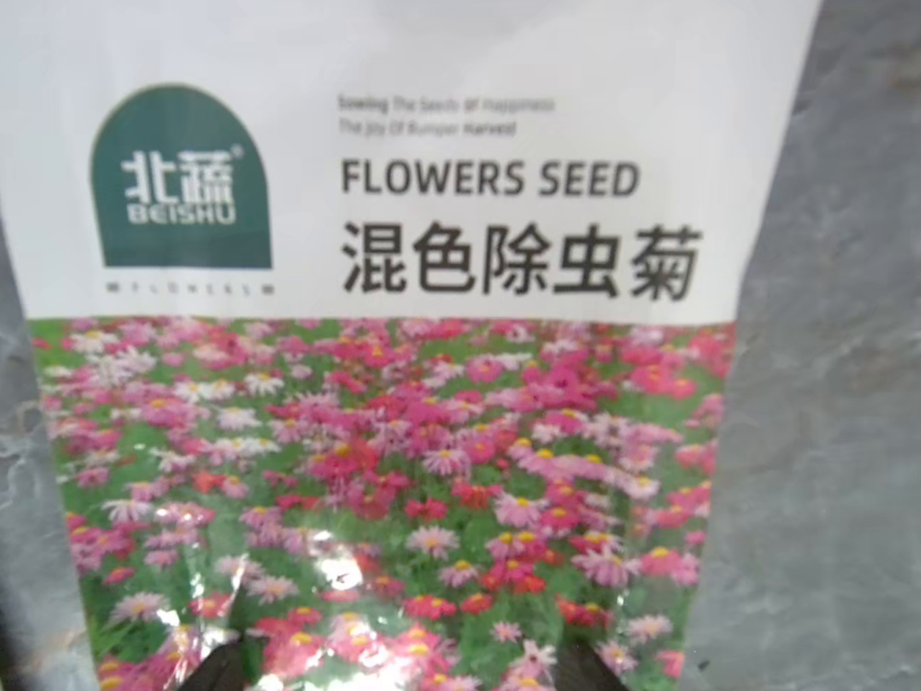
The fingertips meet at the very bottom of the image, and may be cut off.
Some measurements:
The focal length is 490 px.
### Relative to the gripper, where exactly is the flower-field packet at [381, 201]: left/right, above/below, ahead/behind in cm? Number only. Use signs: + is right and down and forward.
-0.4, -7.8, 1.5

